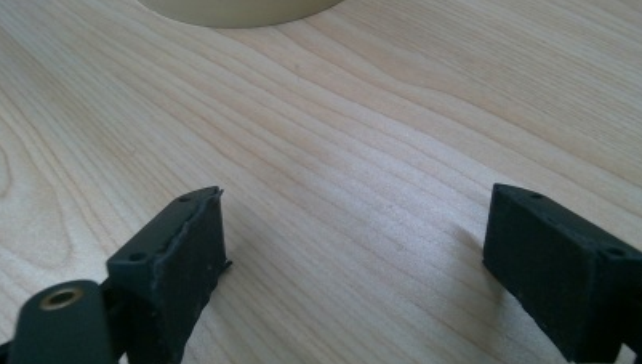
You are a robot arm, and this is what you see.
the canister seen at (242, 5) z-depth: 14 cm.
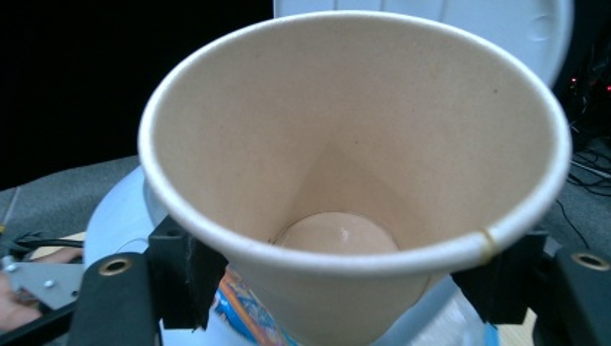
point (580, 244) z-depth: 122 cm.
